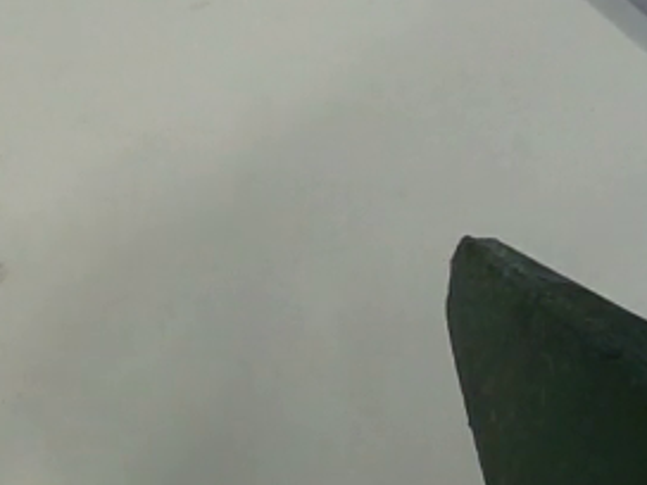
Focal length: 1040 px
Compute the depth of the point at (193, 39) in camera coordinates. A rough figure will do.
Roughly 29cm

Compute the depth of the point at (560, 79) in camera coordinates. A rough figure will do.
Roughly 29cm

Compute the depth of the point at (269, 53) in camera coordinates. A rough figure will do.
Roughly 29cm

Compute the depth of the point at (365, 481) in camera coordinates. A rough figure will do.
Roughly 24cm

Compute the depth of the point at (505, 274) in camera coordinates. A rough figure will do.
Roughly 13cm

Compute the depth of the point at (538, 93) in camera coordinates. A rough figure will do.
Roughly 29cm

